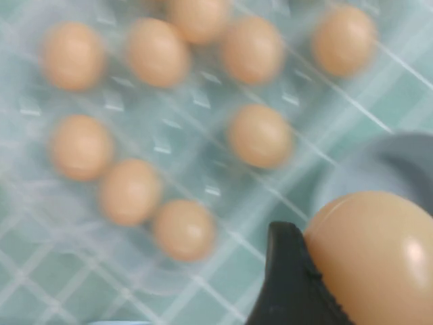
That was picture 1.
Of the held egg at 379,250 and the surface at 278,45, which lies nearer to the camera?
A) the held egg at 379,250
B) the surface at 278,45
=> A
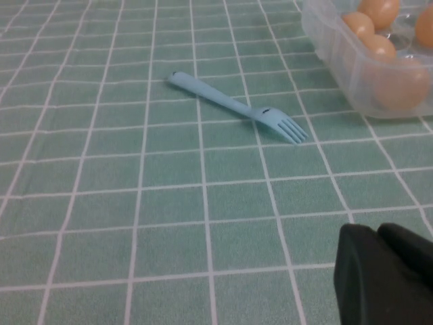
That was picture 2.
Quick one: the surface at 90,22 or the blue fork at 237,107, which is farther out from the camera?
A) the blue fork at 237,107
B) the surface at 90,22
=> B
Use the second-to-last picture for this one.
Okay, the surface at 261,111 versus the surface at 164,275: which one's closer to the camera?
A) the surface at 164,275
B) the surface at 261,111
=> B
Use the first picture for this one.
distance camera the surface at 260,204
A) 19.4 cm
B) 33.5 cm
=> B
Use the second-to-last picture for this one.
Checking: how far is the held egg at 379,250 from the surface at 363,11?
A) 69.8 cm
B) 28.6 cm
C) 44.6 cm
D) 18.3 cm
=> B
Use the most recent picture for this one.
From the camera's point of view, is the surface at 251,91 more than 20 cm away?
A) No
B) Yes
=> B
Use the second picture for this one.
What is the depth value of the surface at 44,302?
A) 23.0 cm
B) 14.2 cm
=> A
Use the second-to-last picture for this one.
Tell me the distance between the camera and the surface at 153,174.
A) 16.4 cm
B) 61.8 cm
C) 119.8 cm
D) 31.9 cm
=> D
